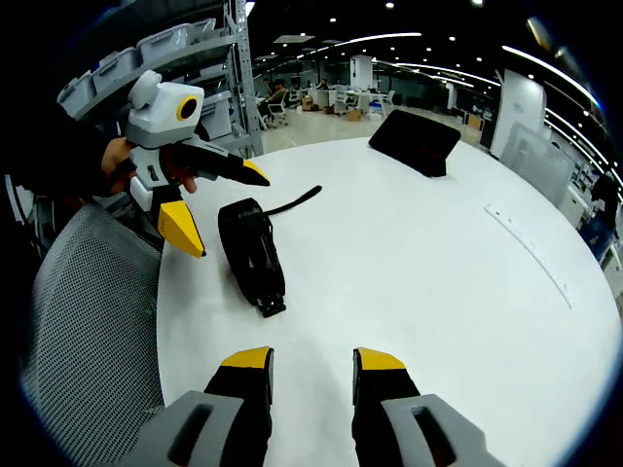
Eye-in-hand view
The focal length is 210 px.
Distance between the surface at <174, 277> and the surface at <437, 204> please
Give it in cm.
41.9 cm.
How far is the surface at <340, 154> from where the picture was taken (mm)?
475 mm.
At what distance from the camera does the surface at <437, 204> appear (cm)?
30.0 cm.
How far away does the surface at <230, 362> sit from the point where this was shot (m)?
0.083 m.
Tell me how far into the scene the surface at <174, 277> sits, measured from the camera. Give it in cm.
23.1 cm.
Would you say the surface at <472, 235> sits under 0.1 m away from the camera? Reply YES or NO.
NO.
